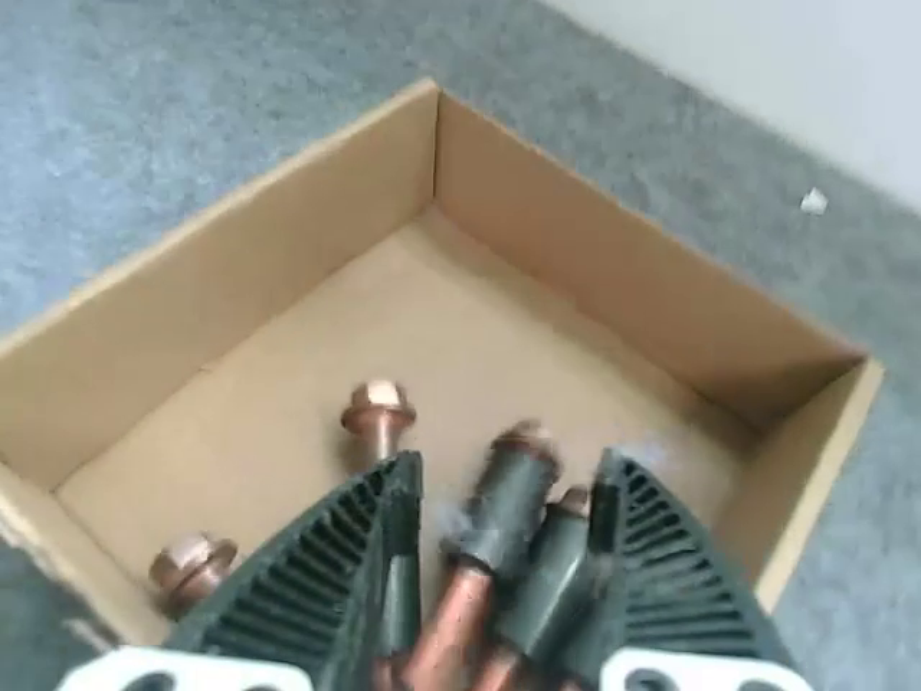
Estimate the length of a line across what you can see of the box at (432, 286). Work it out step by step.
Physical span: about 12.7 cm
Edge pixels: (421, 83), (445, 519)
Span in the image = sqrt((445 - 421)^2 + (519 - 83)^2) = 437 px
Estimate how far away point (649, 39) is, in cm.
30.5
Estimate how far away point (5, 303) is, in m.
0.198
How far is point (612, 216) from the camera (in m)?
0.185
